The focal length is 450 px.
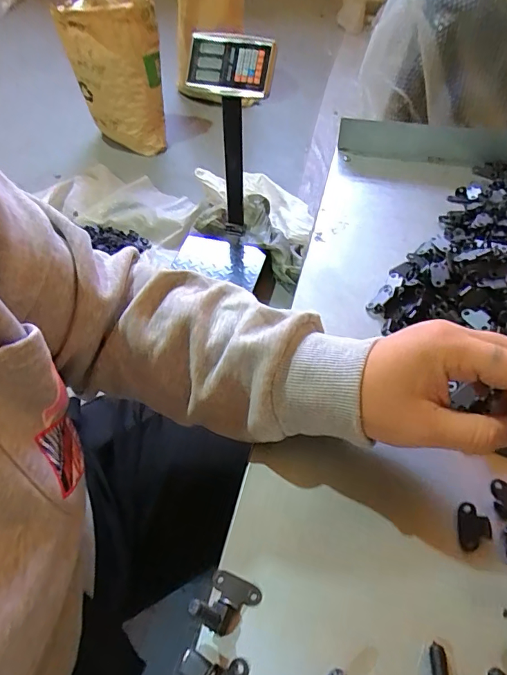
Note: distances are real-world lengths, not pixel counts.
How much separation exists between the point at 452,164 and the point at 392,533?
0.48 meters

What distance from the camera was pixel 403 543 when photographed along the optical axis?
0.27 metres

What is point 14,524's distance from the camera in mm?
239

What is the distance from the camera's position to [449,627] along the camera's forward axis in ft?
0.80

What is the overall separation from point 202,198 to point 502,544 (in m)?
1.70

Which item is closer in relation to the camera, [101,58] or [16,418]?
[16,418]

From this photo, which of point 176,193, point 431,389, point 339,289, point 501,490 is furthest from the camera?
point 176,193

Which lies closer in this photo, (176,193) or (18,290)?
(18,290)

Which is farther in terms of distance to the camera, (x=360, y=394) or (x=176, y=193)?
(x=176, y=193)

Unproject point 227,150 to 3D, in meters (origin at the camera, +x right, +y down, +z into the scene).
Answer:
(-0.085, -0.606, 1.461)

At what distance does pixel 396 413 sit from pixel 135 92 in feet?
6.88

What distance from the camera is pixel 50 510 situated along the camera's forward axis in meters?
0.25

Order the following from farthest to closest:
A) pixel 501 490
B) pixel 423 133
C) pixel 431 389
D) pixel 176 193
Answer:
pixel 176 193, pixel 423 133, pixel 501 490, pixel 431 389

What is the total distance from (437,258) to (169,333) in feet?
0.87

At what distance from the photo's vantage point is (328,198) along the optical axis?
20.64 inches

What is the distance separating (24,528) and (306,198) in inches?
74.54

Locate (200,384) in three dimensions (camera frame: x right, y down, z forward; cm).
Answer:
(-3.5, 3.1, 29.9)

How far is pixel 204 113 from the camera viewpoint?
227.1cm

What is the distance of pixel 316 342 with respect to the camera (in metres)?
0.29

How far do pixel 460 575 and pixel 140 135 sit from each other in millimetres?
2137

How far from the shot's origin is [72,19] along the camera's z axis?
1.76 m

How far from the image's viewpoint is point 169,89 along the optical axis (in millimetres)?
2407

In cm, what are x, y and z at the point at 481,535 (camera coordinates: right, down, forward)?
(13.6, 11.8, 26.9)
